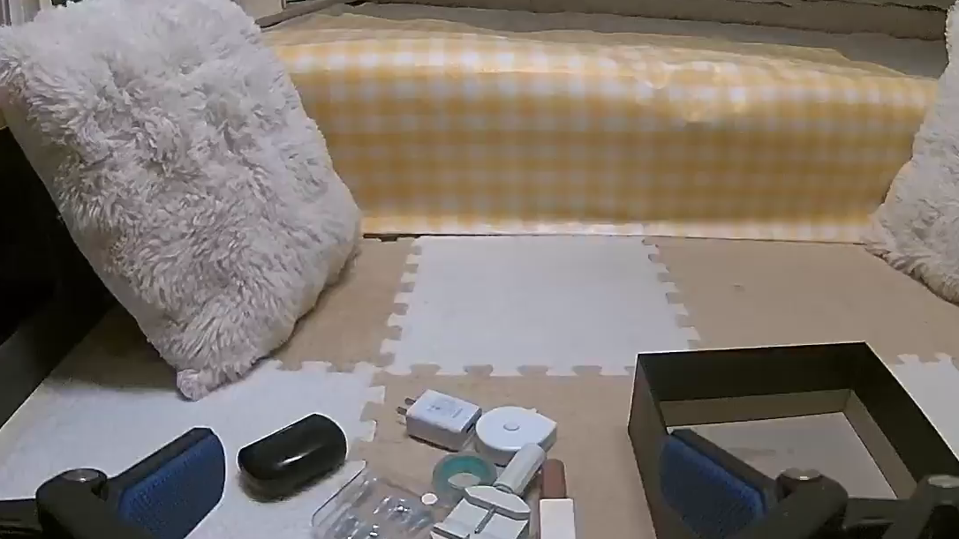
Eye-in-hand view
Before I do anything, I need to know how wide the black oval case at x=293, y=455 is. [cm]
4.5 cm
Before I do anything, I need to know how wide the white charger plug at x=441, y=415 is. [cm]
5.1 cm
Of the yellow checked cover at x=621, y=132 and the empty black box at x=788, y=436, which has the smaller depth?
The empty black box
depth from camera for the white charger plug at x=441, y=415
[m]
0.481 m
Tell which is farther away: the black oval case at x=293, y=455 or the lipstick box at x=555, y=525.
The black oval case
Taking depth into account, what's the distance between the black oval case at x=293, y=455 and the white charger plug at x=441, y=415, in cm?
11.3 cm
